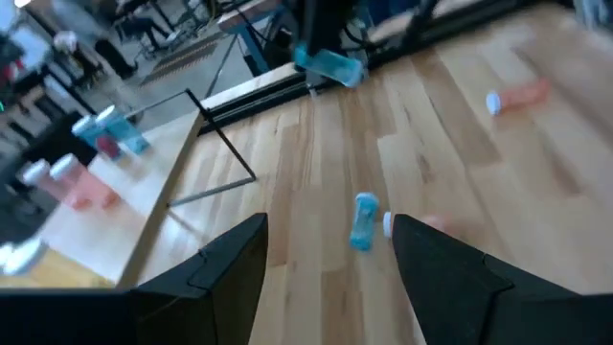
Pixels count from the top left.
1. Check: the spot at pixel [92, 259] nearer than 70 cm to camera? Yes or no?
Yes.
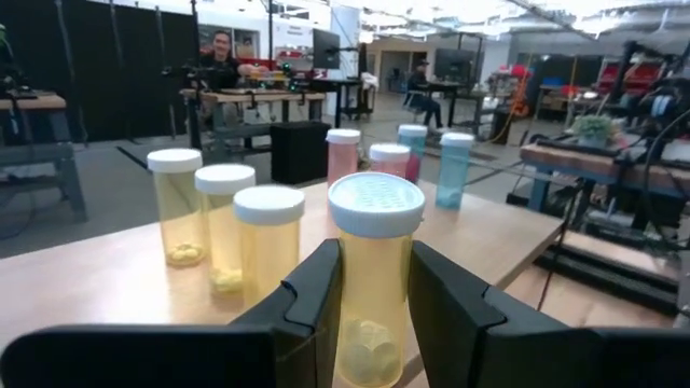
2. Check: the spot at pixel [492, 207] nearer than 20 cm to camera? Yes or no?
No.
